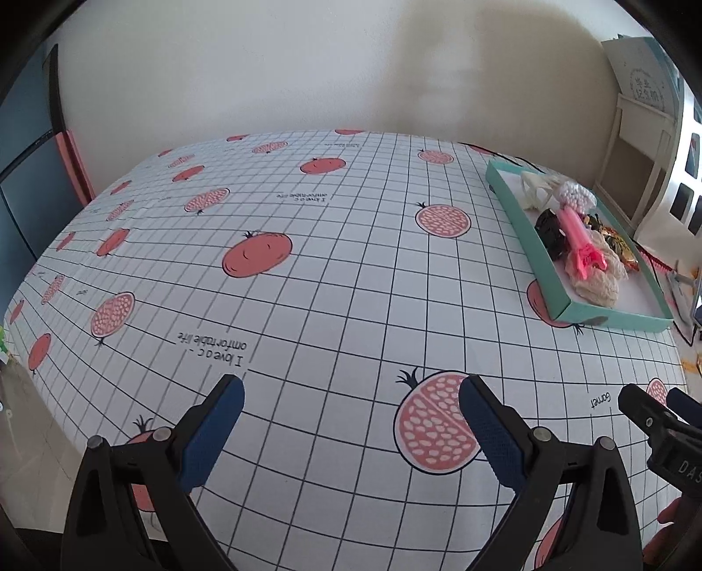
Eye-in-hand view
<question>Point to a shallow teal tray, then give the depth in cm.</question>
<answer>[540, 259], 20.7 centimetres</answer>
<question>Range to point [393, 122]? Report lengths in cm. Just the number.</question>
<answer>51.8</answer>
